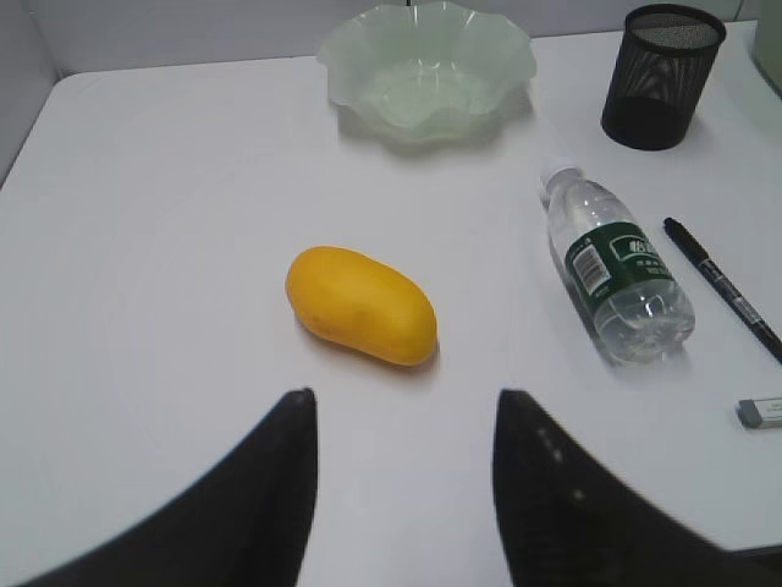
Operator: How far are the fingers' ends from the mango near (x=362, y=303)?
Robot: About 272 millimetres from the mango near (x=362, y=303).
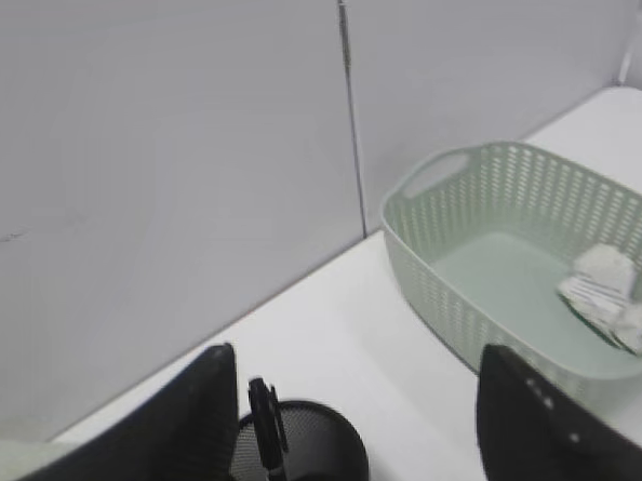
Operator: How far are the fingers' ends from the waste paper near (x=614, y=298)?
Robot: About 335 millimetres from the waste paper near (x=614, y=298).
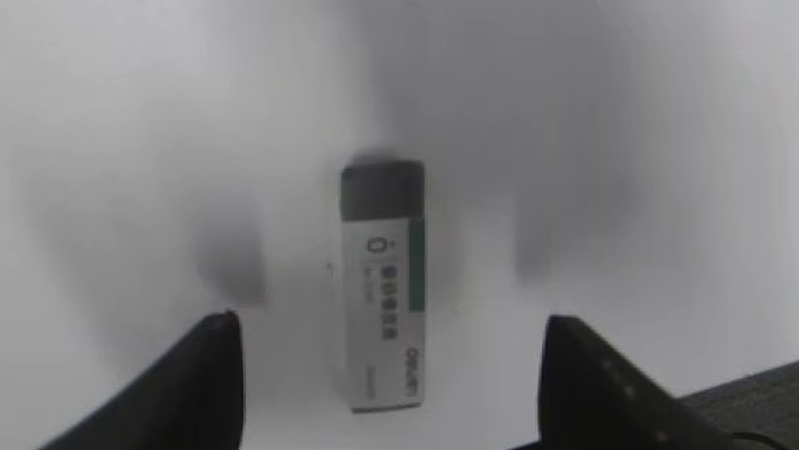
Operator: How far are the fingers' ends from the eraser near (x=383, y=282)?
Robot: About 20 millimetres from the eraser near (x=383, y=282).
